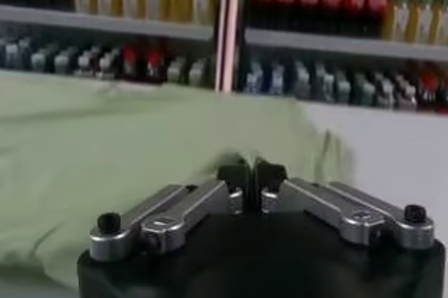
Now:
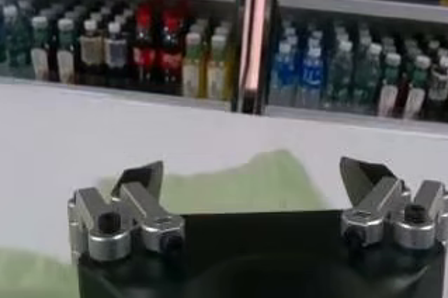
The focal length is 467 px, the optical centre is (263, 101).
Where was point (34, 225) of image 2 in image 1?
[96, 136]
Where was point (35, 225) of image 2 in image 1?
[97, 136]
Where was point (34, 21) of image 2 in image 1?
[33, 58]
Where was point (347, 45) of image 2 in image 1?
[305, 76]
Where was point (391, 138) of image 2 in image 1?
[321, 105]
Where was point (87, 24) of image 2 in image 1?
[81, 60]
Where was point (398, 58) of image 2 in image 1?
[348, 86]
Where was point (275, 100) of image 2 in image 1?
hidden
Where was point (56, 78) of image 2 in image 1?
hidden
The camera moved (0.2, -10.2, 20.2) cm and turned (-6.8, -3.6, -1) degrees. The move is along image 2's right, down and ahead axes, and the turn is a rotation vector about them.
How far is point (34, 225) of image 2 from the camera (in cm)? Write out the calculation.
In image 1: (96, 136)
Lens distortion: small
With the camera's turn undone = (96, 136) rotated by (6.8, 3.6, 1) degrees = (129, 78)
Shift in y = 78 - 225 = -147 px
Pixels from centre = 78 - 101 = -23 px
Depth = (focal length * move down - pixels from centre * move ahead) / shift = (467 * (-10.2) - (-23) * 20.2) / (-147) = (-4763.4 - (-464.6)) / (-147) = -4298.8 / (-147) = 29.2 cm
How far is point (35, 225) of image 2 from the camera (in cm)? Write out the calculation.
In image 1: (97, 136)
Lens distortion: small
With the camera's turn undone = (97, 136) rotated by (6.8, 3.6, 1) degrees = (130, 78)
Shift in y = 78 - 225 = -147 px
Pixels from centre = 78 - 101 = -23 px
Depth = (focal length * move down - pixels from centre * move ahead) / shift = (467 * (-10.2) - (-23) * 20.2) / (-147) = (-4763.4 - (-464.6)) / (-147) = -4298.8 / (-147) = 29.2 cm
